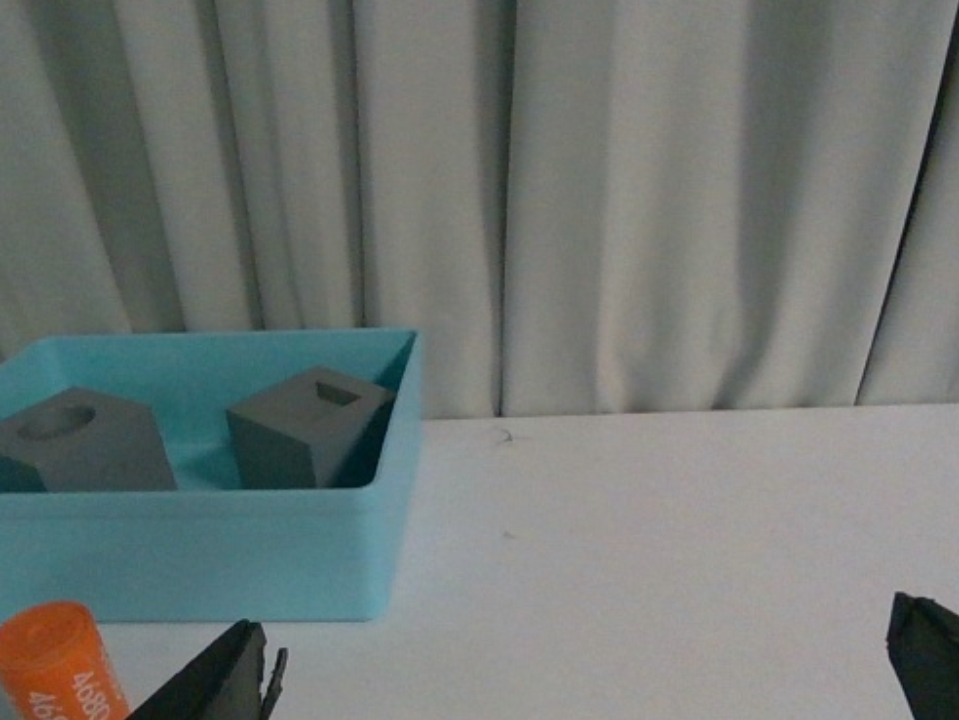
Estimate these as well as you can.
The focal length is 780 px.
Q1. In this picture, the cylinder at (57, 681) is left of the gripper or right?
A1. Left.

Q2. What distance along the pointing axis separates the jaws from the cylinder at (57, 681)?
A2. 179 millimetres.

